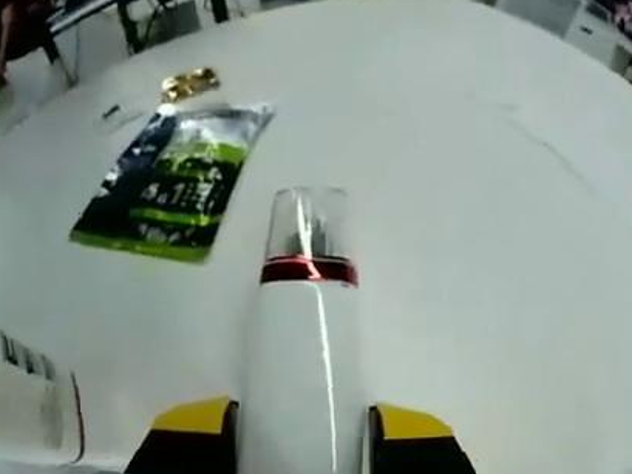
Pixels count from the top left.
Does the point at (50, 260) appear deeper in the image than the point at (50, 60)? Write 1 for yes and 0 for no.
0
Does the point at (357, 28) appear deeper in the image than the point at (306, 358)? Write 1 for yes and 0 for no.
1
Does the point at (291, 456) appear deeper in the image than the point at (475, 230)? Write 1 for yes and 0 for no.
0
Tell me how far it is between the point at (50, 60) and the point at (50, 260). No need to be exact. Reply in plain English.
Taking depth into account, the point at (50, 60) and the point at (50, 260) are 182 cm apart.
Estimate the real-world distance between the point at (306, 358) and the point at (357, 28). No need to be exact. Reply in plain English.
Going straight from the point at (306, 358) to the point at (357, 28) covers 46 cm.
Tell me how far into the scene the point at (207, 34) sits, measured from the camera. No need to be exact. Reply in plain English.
The camera sees the point at (207, 34) at a depth of 44 cm.
